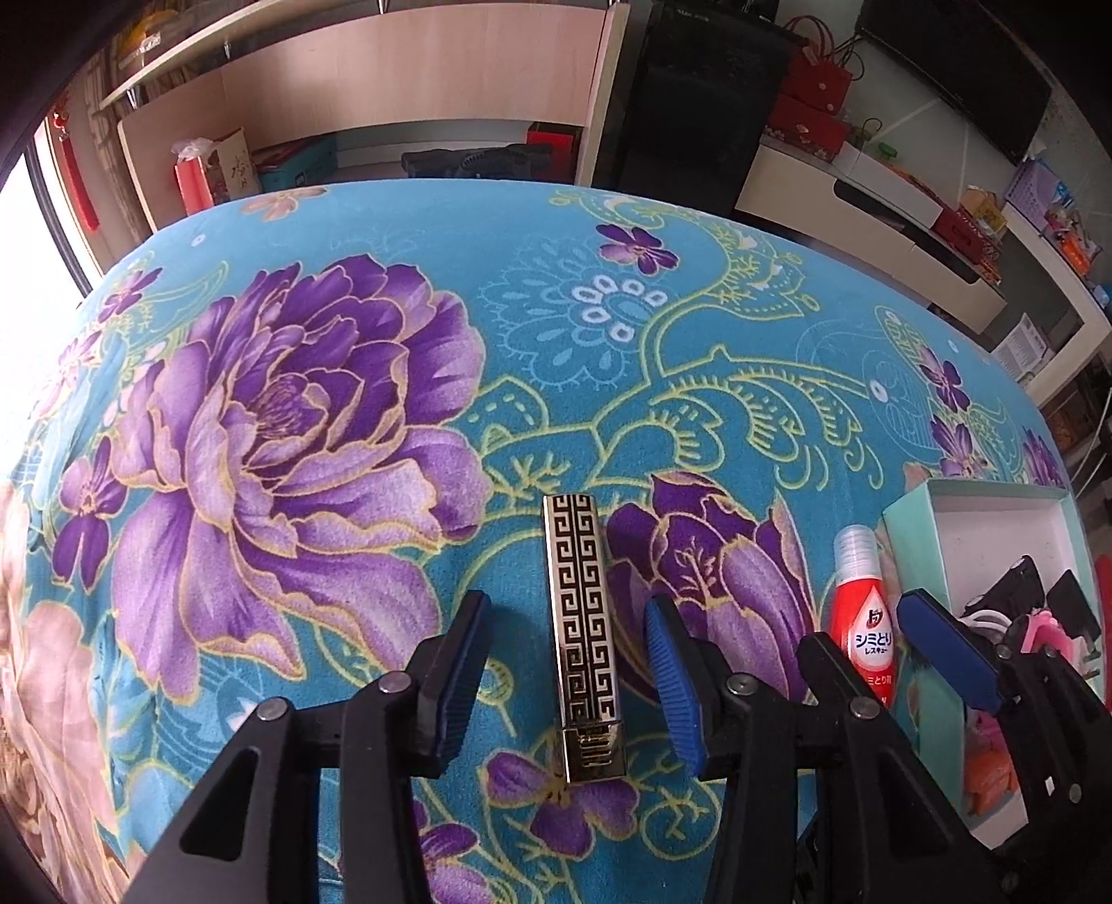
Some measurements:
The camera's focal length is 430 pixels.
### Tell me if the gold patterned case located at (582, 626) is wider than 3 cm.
No

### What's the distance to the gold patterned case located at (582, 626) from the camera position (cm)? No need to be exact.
About 11 cm

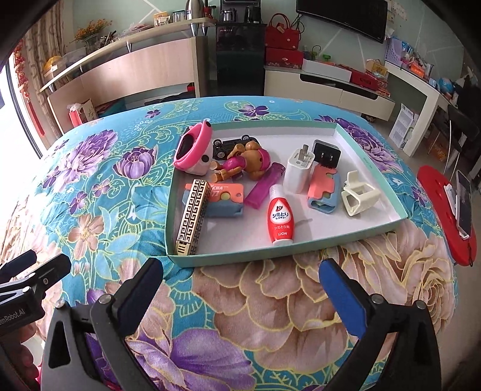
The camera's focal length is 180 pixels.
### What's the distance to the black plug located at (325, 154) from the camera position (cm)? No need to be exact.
About 22 cm

